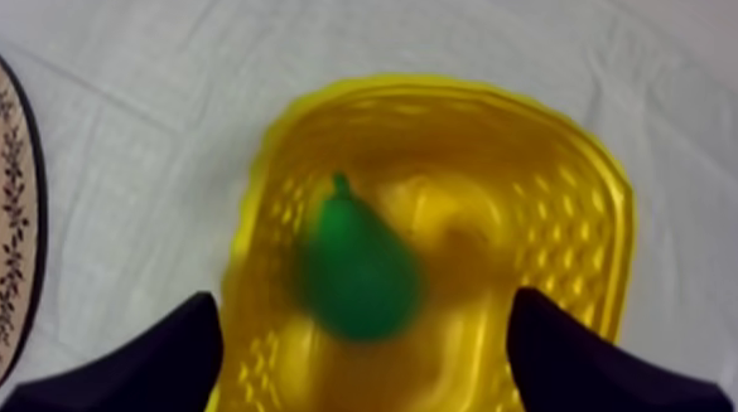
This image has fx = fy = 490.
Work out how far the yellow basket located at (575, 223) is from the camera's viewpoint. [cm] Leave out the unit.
23.8
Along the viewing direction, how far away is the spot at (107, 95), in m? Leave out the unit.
0.283
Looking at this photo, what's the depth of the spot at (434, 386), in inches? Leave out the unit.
11.2
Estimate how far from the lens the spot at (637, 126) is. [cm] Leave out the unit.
31.6
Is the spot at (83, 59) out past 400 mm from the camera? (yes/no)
no
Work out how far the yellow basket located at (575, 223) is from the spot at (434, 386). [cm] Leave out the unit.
13.0
